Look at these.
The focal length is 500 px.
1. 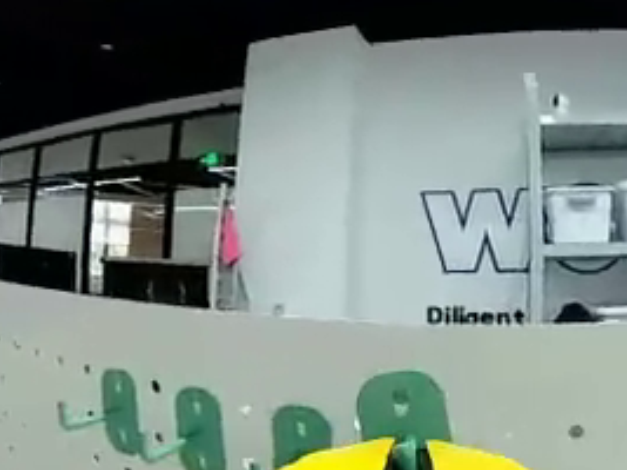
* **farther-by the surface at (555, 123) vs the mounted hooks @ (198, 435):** 1.70 m.
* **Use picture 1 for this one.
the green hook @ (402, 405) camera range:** 0.13 m.
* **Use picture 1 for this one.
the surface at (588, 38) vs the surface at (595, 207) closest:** The surface at (595, 207).
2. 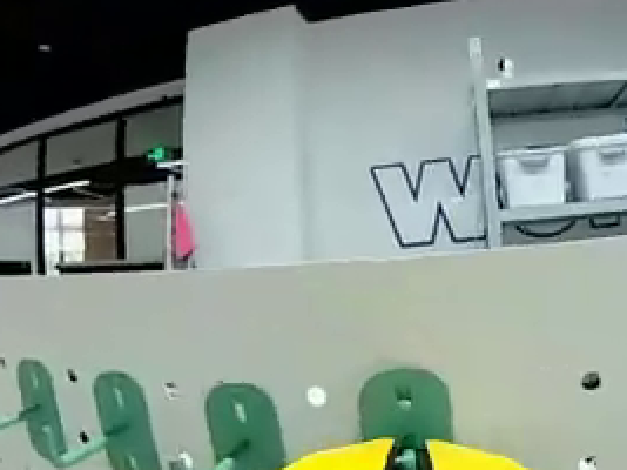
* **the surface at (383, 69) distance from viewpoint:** 2.74 m.
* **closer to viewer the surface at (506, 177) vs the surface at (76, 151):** The surface at (506, 177).
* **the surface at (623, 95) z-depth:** 2.02 m.
